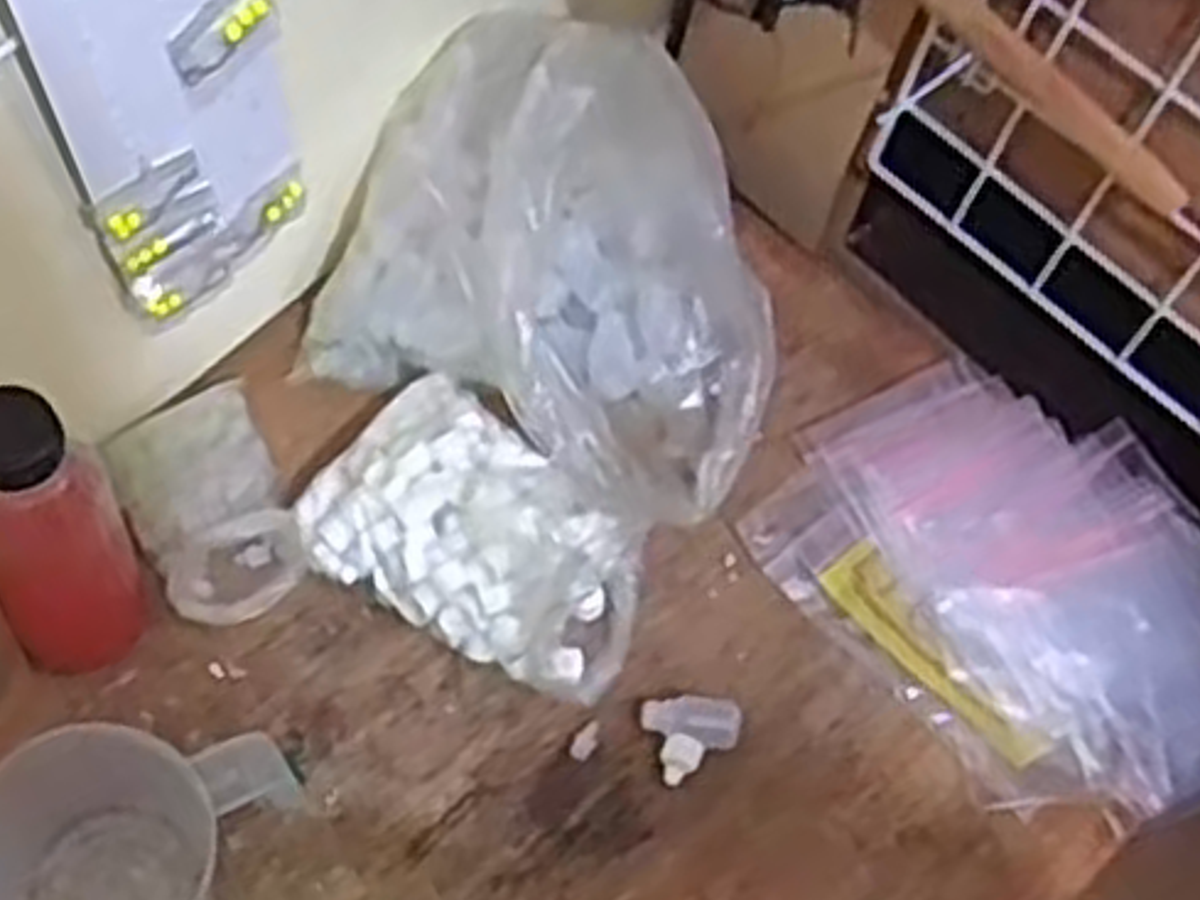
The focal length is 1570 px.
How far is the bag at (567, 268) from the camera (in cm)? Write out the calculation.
Endpoints: (363, 175), (774, 362)
True size ≈ 21.8 cm
Size in the image = sqrt((774 - 363)^2 + (362 - 175)^2) = 452 px
Distance from the camera = focal length * true size / size in the image = 1570 * 21.8 / 452 = 75.7 cm
